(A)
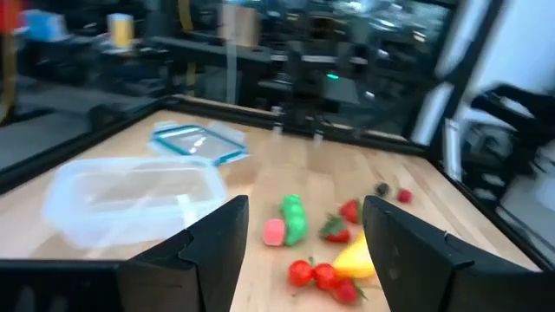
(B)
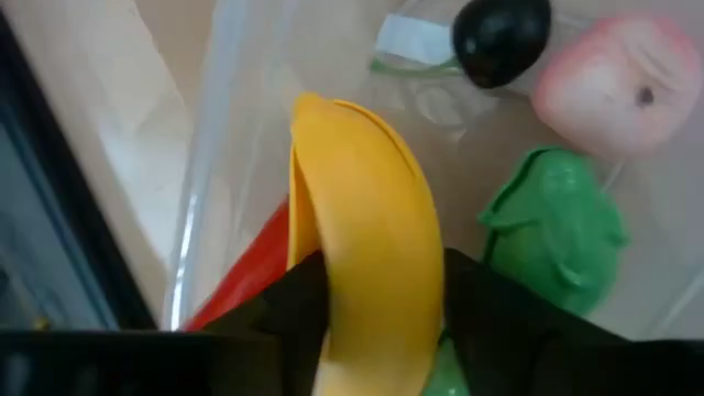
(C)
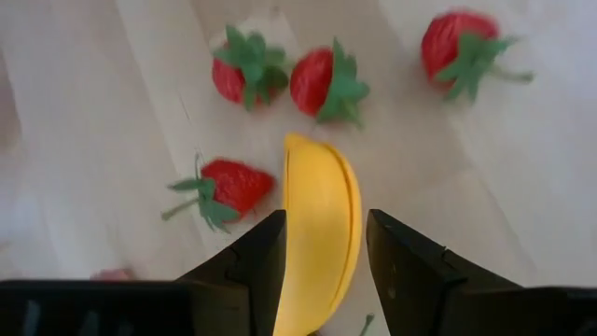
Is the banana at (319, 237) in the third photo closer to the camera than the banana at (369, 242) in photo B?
no
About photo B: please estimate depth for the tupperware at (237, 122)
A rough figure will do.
15 centimetres
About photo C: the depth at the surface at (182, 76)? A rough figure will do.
18 centimetres
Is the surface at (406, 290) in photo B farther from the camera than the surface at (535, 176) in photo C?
no
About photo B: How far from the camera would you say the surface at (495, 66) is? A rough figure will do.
9 centimetres
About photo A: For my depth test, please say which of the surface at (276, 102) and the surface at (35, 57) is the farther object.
the surface at (35, 57)
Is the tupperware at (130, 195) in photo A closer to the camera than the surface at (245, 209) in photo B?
no
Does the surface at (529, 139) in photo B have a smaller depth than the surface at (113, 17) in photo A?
yes
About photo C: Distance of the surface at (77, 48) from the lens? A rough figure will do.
20 centimetres
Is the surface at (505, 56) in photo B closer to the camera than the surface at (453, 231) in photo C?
yes
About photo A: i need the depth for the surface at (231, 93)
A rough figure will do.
104 centimetres
